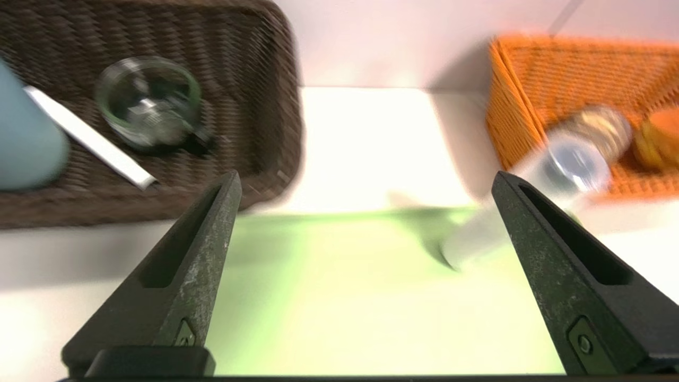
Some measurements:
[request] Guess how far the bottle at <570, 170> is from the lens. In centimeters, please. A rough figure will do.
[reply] 19 cm.
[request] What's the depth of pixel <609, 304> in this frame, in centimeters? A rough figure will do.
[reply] 7 cm.
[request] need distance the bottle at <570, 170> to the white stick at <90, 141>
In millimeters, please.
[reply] 370 mm.
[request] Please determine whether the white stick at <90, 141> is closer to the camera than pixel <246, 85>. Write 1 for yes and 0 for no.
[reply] 1
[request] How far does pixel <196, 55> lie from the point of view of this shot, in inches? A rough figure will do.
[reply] 13 in.
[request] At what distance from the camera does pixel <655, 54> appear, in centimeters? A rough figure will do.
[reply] 39 cm.
